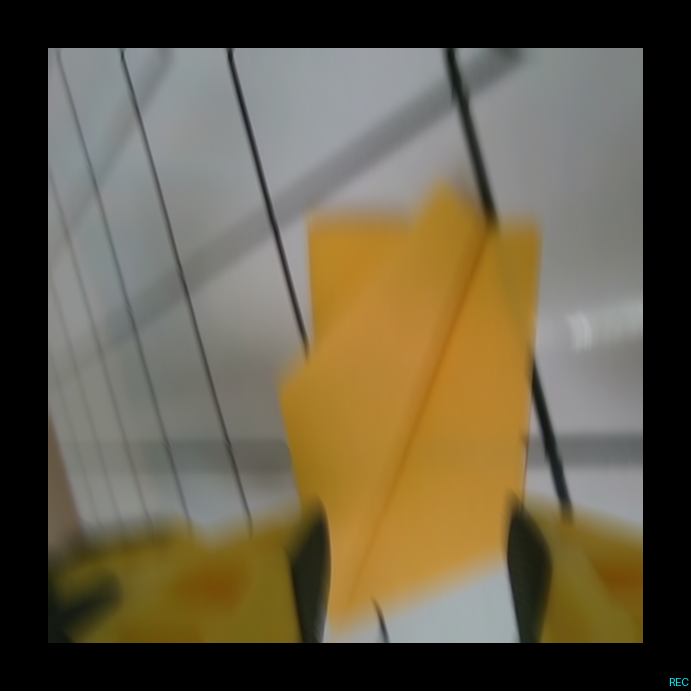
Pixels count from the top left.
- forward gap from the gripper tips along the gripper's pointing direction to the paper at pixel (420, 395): 2.8 in
